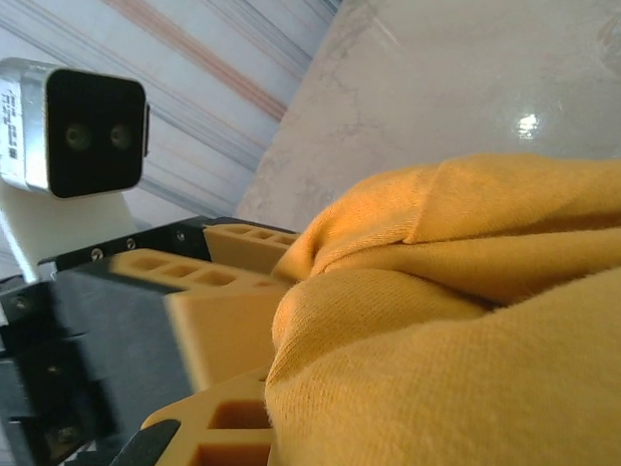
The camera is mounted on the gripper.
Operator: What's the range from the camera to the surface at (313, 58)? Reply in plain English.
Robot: I'd say 675 mm.
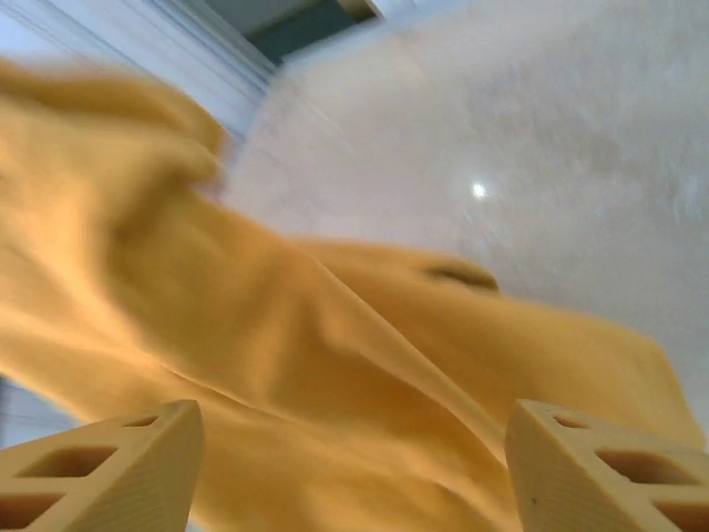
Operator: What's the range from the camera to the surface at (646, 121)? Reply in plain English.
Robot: I'd say 315 mm.
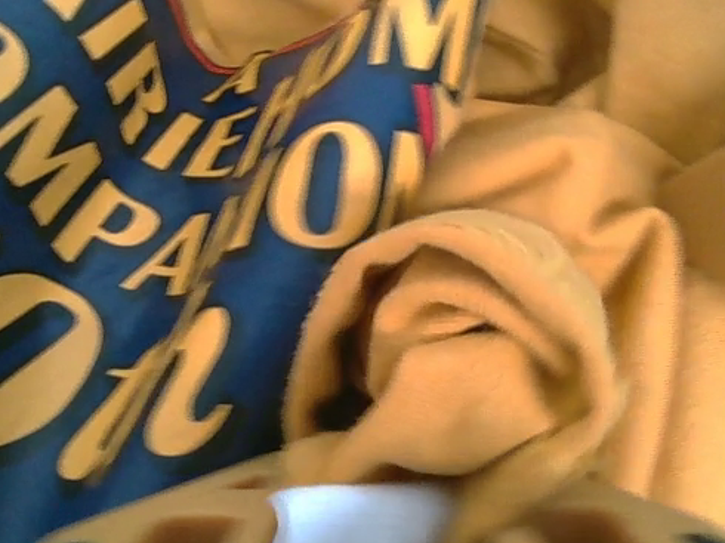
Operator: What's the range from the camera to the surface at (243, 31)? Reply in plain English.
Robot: I'd say 158 mm.
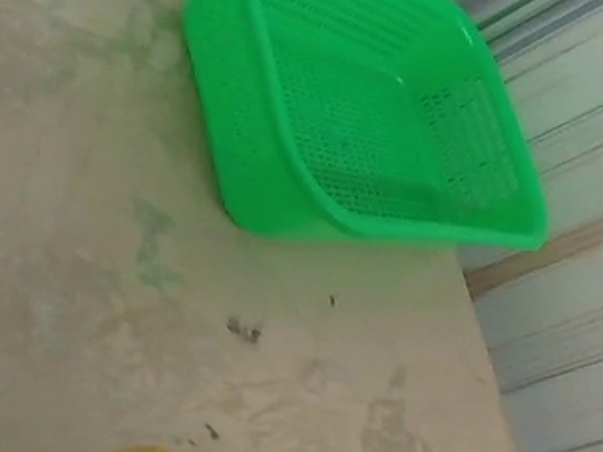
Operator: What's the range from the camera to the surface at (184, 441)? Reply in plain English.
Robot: I'd say 453 mm.
